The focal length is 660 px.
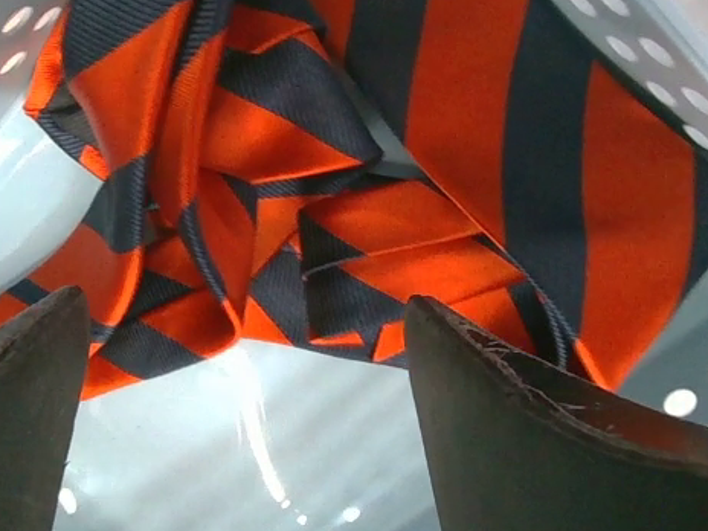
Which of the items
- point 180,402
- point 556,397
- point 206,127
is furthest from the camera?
point 180,402

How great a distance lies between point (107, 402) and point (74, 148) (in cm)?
9.3

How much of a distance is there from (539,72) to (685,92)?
0.033 m

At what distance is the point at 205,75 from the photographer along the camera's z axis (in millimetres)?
127

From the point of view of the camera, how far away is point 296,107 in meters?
0.163

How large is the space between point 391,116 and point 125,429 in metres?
0.142

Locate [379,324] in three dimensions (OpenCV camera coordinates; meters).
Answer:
(0.006, 0.015, 0.176)

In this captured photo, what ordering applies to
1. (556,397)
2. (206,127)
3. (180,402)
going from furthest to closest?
(180,402) → (206,127) → (556,397)

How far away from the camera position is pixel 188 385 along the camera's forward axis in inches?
8.58

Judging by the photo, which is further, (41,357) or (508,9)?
(508,9)

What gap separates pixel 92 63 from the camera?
13.6 cm

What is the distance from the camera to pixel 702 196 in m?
0.167

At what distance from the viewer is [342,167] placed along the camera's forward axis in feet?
0.557

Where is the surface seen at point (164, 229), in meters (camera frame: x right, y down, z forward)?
(-0.054, -0.010, 0.179)

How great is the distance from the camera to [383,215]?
0.559 ft

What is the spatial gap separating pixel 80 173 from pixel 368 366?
0.360ft

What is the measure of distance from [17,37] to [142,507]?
0.568ft

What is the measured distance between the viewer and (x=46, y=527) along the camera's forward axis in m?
0.116

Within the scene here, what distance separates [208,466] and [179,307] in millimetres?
81

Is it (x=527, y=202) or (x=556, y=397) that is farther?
(x=527, y=202)

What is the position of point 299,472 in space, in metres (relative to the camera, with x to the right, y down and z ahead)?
(-0.020, 0.072, 0.233)

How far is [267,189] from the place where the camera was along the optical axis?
18.0cm

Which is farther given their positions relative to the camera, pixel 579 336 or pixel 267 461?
pixel 267 461
